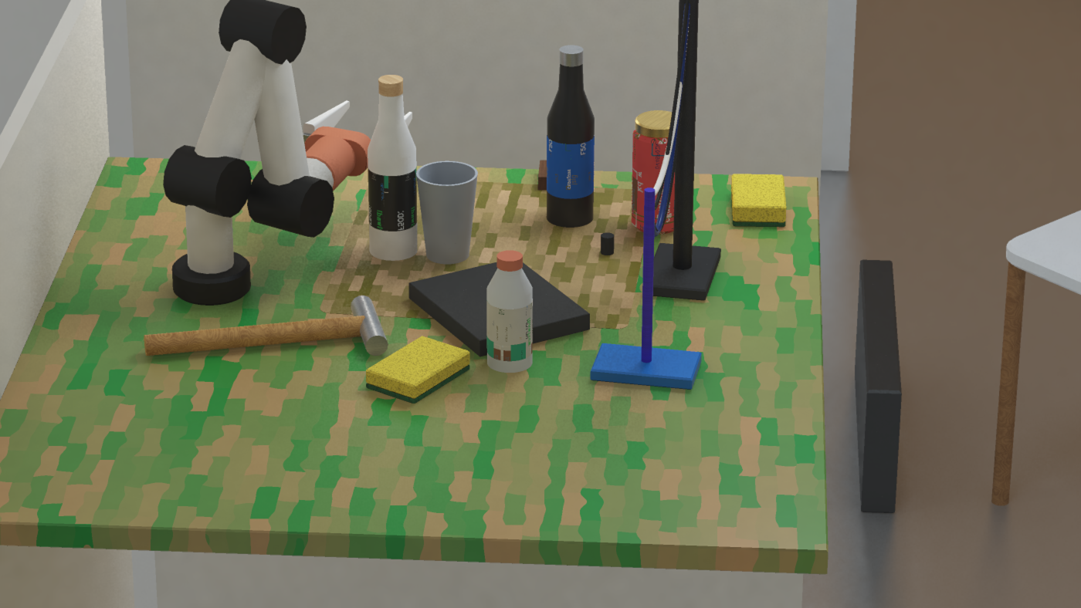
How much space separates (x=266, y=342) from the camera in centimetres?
402.0

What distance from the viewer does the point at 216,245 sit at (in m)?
4.115

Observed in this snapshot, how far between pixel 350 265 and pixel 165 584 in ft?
3.403

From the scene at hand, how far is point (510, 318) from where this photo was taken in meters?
3.941

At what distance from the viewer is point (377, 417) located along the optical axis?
3870 millimetres

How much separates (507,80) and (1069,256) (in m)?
1.085

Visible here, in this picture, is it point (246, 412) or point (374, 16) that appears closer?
point (246, 412)

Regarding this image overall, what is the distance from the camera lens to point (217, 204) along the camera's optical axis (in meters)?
4.066

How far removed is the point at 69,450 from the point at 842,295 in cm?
268.2

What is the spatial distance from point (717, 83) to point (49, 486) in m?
1.343

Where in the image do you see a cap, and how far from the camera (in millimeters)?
[607,244], 4255 millimeters

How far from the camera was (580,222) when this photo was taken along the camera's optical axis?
433.7cm

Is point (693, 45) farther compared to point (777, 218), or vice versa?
point (777, 218)

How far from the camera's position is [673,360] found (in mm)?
3969

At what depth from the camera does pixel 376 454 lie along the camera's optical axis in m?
3.792

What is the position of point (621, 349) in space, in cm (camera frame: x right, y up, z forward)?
(9.4, -5.4, 399.4)

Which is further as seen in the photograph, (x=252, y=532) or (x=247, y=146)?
(x=247, y=146)

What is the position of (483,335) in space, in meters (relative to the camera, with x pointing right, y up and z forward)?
(-0.067, -0.037, 4.010)
